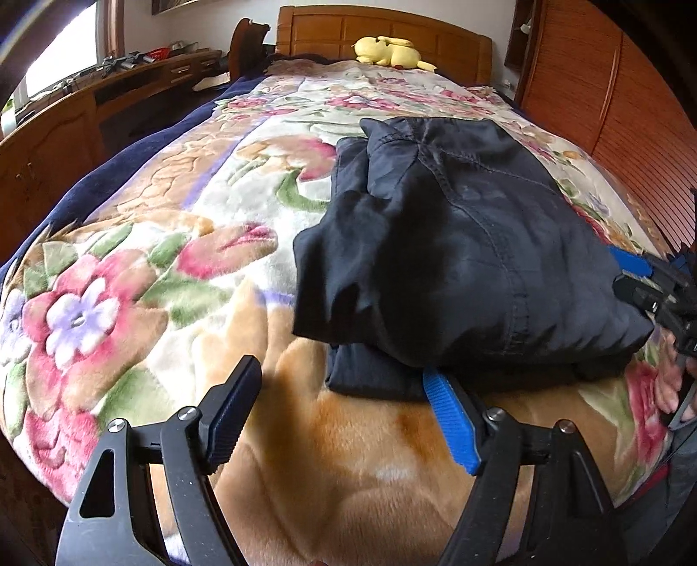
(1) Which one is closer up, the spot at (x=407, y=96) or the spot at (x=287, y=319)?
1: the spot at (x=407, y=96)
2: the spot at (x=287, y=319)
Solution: 2: the spot at (x=287, y=319)
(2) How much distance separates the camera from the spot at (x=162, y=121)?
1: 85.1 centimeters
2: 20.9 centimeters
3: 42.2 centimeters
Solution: 1: 85.1 centimeters
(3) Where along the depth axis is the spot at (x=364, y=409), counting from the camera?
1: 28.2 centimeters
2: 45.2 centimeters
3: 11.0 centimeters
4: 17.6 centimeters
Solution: 3: 11.0 centimeters
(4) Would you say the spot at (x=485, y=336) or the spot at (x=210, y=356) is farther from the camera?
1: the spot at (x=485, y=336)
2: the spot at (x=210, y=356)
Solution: 2: the spot at (x=210, y=356)
